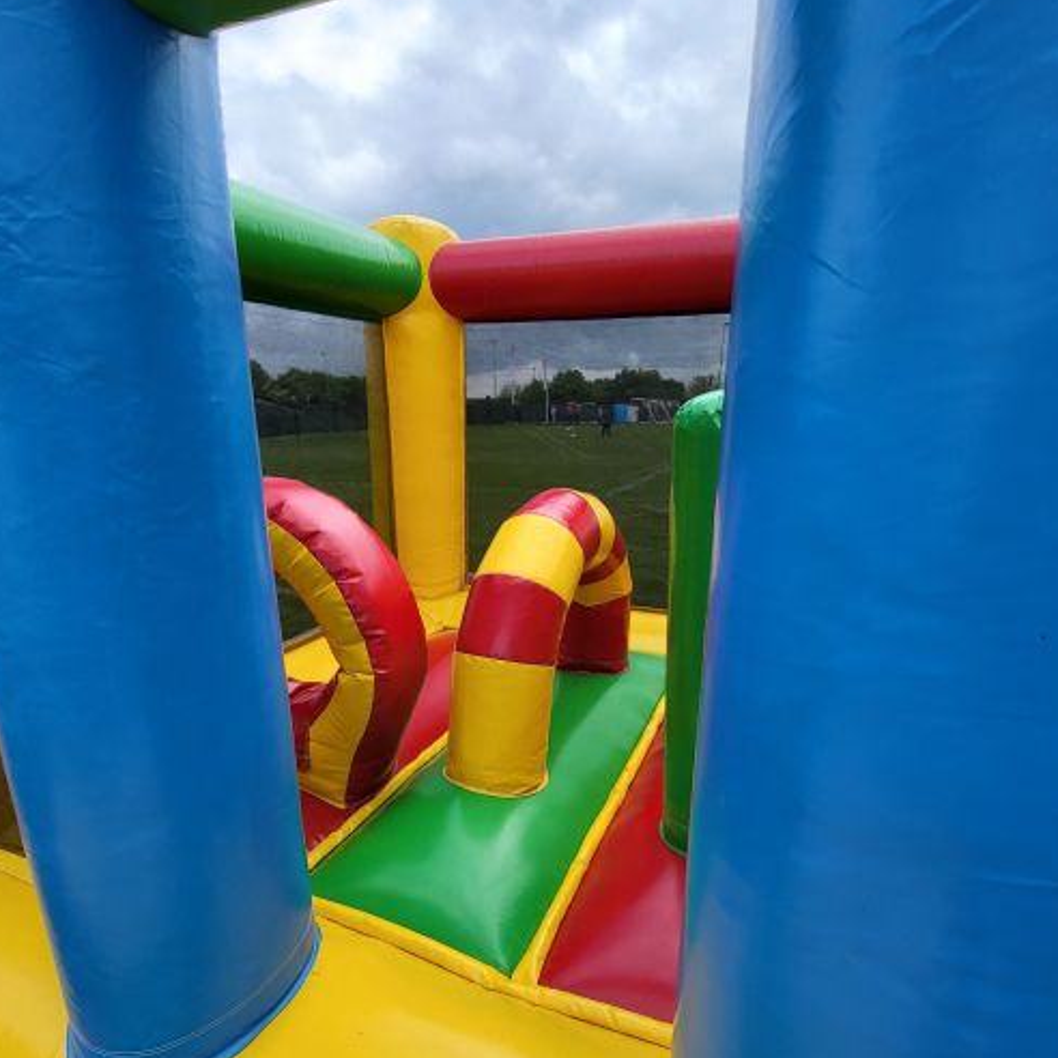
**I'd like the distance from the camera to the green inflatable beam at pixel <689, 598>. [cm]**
Approx. 238.4 cm

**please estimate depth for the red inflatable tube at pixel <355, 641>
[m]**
Approx. 2.590 m

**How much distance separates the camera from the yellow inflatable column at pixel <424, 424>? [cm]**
Approx. 435.1 cm

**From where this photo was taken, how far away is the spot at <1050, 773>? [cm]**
Approx. 105.9 cm

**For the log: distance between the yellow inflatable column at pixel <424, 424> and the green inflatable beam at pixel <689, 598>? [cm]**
Approx. 231.9 cm

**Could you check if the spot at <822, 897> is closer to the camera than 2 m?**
Yes

